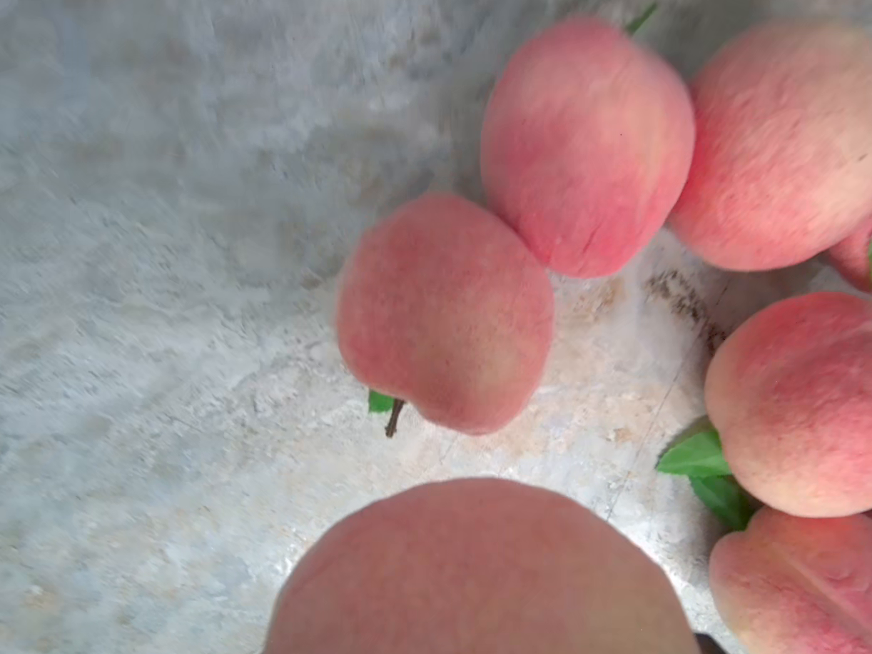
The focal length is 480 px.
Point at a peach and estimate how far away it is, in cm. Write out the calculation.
Position in the image: (586, 142)
Edges: (495, 87), (670, 207)
Size in pixels = sqrt((670 - 495)^2 + (207 - 87)^2) = 212 px
True size ≈ 7.0 cm
Depth = focal length * true size / size in pixels = 480 * 7.0 / 212 = 15.8 cm
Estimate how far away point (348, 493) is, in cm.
22.7
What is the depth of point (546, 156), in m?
0.149
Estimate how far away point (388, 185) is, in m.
0.209
